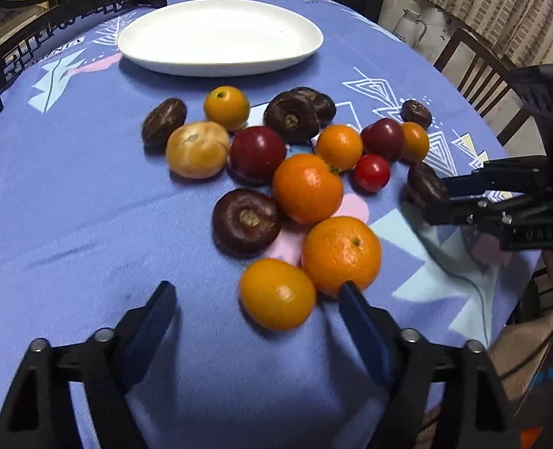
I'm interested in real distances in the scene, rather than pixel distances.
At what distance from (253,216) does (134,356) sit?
0.096m

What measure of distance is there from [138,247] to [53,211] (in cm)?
8.5

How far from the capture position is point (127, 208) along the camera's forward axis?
146mm

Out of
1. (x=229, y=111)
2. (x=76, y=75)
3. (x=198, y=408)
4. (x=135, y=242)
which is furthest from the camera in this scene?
(x=76, y=75)

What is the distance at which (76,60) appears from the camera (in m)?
0.217

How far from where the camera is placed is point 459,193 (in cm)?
17.3

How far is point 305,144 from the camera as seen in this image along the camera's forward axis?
0.195 metres

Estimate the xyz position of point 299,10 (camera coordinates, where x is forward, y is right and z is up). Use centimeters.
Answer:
(35.1, 5.5, 41.1)

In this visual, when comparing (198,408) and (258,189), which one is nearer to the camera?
(198,408)

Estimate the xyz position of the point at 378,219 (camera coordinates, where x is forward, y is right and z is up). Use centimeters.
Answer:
(17.6, 7.7, 0.3)

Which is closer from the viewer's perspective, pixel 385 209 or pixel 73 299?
pixel 73 299

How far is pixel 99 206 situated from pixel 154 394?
12.8 cm

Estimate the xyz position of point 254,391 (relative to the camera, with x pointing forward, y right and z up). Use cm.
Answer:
(11.4, -1.0, -9.1)

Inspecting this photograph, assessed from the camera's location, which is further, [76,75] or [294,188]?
[76,75]

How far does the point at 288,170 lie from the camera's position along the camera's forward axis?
0.139 metres

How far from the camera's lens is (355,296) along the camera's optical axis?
0.333 feet

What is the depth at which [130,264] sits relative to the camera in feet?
0.433

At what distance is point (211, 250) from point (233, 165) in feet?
0.183

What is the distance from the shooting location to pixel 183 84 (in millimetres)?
208

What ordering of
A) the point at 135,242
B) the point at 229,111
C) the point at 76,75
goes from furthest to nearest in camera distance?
the point at 76,75
the point at 229,111
the point at 135,242

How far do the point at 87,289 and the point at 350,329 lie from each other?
0.494ft

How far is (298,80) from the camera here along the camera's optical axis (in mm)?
237

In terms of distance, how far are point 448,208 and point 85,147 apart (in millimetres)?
288
